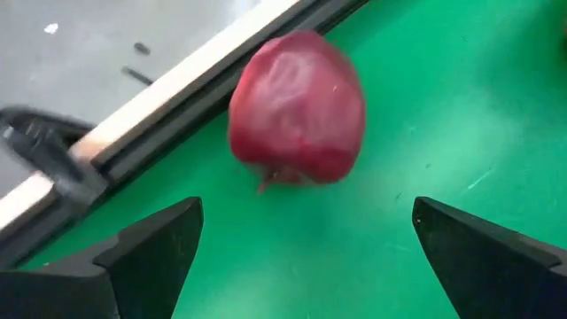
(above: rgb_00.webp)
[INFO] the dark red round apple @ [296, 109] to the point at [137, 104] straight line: 11 cm.
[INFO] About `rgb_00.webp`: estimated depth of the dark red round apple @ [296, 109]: 12 cm.
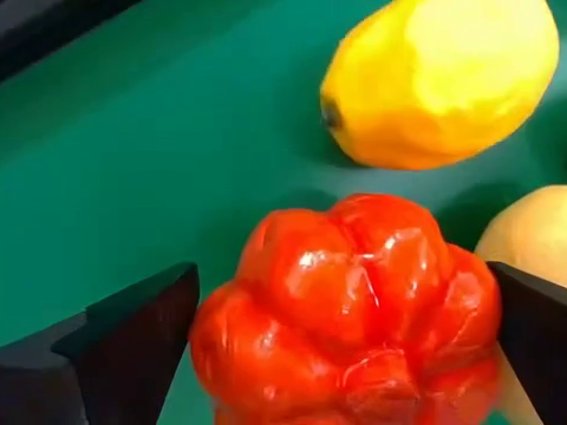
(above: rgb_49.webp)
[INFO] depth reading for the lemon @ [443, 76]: 8 cm.
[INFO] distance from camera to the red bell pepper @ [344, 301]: 7 cm.
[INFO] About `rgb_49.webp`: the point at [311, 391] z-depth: 7 cm.
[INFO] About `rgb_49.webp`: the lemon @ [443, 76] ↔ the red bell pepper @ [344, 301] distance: 5 cm.
